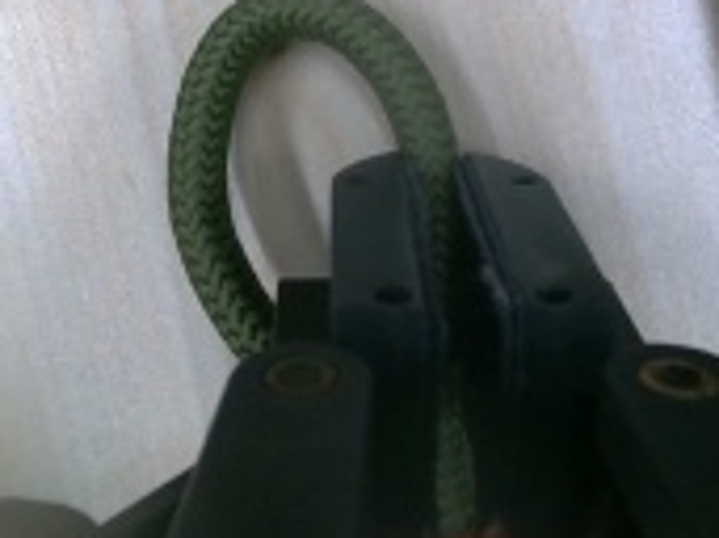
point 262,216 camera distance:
4.2 in.
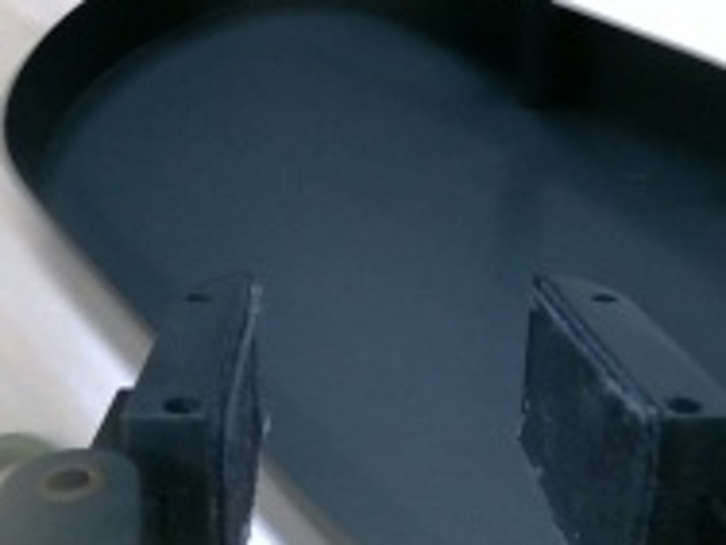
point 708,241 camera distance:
8.8 in.
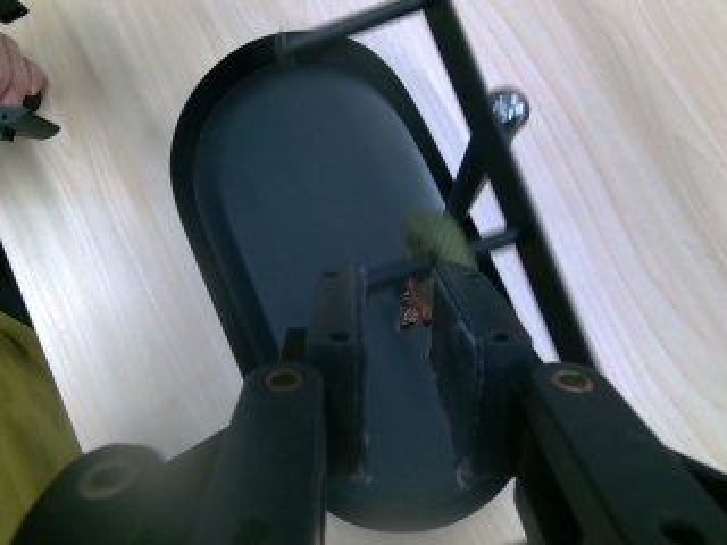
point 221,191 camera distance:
12.5 in.
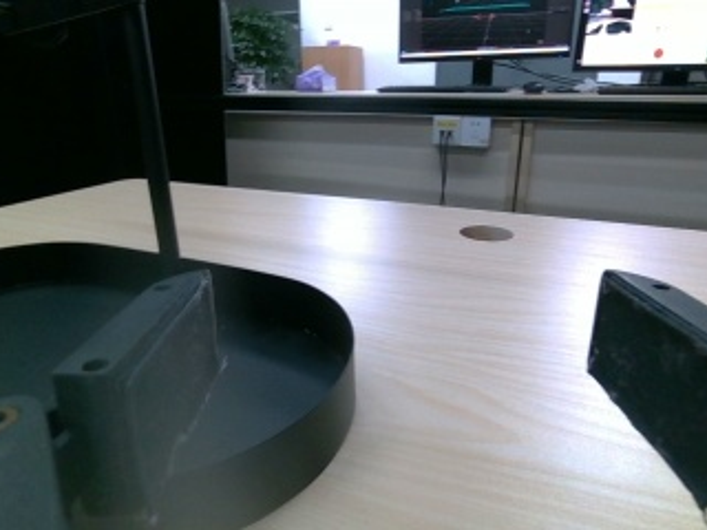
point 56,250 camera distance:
13.2 in.
